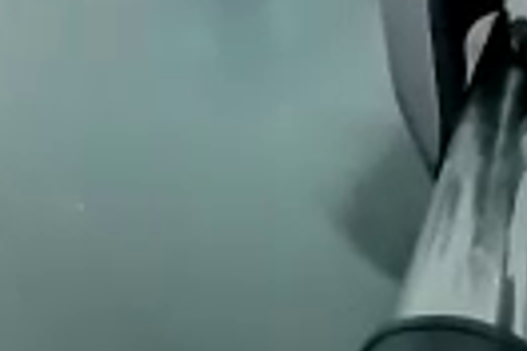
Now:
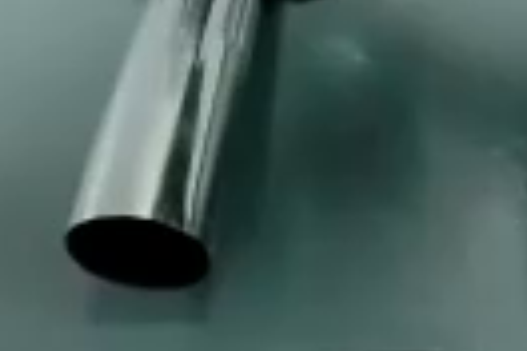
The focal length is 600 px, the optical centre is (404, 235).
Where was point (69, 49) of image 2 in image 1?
[272, 251]
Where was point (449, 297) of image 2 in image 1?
out of view
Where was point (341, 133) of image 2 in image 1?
out of view
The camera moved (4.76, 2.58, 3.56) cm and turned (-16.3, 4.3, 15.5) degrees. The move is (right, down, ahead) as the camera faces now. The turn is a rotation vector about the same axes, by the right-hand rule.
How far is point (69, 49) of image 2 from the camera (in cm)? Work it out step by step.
In image 1: (272, 251)
Lens distortion: too large to triangulate
Depth by eye ≈ 21.0 cm
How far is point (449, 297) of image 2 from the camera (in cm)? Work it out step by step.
In image 1: out of view, so can't triangulate
Depth by eye ≈ 14.6 cm
